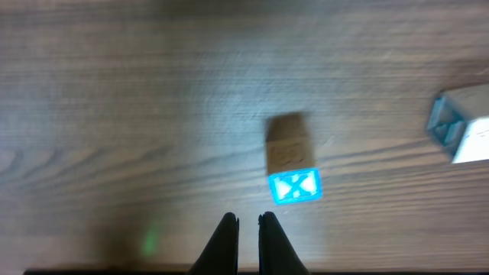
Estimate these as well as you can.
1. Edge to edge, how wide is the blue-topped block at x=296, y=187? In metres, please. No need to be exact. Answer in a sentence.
The estimated width of the blue-topped block at x=296, y=187 is 0.03 metres.
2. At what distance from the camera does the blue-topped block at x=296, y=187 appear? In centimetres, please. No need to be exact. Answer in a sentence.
The blue-topped block at x=296, y=187 is at a depth of 14 centimetres.
